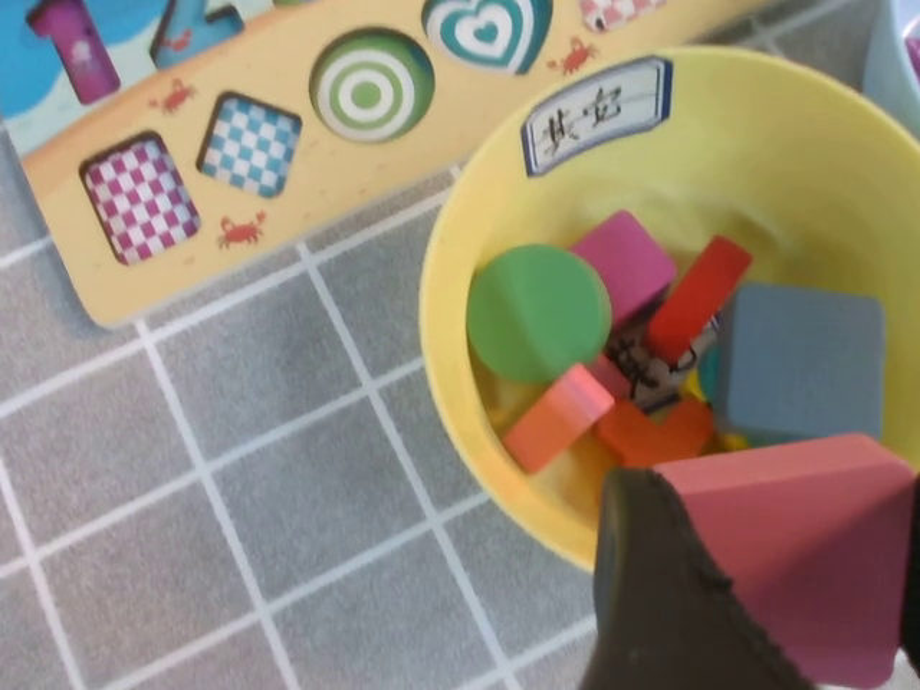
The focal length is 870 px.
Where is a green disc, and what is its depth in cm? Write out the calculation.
Pixel: (538, 312)
Opposite edges: (471, 344), (600, 280)
Size in the image = sqrt((600 - 471)^2 + (344 - 280)^2) = 144 px
Real size ≈ 3.3 cm
Depth = focal length * real size / size in the image = 870 * 3.3 / 144 = 19.9 cm
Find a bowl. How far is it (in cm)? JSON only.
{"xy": [739, 144], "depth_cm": 21.0}
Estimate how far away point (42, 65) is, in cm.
24.6
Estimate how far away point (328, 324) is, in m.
0.229
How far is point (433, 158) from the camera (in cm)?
23.7
